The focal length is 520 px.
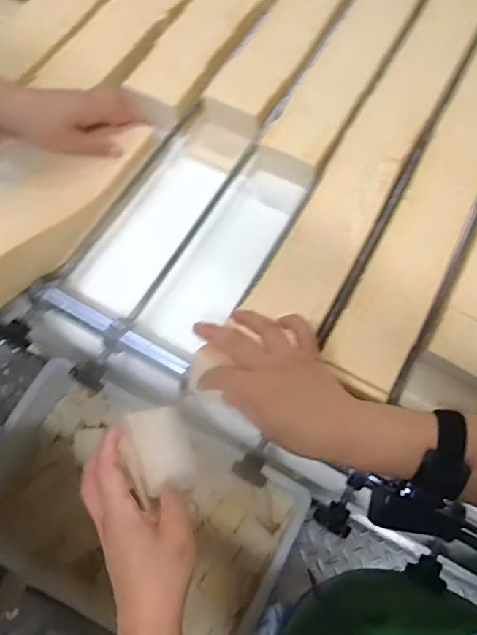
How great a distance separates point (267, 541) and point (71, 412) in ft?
1.71

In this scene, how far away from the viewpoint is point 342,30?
64.1cm

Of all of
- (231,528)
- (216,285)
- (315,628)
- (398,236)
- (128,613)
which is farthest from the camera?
(231,528)

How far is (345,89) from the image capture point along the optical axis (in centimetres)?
60.4

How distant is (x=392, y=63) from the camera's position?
0.63m

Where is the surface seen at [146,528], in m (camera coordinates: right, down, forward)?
(-0.065, 0.153, 0.381)

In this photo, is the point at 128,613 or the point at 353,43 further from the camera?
the point at 353,43

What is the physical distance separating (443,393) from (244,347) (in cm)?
22.2

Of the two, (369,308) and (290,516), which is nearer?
(369,308)

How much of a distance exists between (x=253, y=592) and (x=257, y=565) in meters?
0.05

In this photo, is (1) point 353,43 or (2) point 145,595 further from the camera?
(1) point 353,43

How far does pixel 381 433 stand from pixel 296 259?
0.22 meters

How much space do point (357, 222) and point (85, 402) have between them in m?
0.85

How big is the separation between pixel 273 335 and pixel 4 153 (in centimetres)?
42.4

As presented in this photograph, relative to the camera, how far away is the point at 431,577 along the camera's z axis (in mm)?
436

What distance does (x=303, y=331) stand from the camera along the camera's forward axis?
439 millimetres

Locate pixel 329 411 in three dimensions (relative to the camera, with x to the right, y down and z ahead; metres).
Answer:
(0.074, 0.075, 0.408)

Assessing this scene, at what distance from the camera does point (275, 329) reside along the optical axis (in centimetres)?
45.0

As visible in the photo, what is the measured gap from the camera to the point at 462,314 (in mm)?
512

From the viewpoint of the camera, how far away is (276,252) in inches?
21.93

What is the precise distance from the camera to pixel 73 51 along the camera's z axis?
64.4 centimetres

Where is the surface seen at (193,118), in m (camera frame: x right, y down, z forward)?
(-0.053, -0.242, 0.639)

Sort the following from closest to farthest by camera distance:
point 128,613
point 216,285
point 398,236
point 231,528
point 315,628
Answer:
1. point 128,613
2. point 315,628
3. point 398,236
4. point 216,285
5. point 231,528
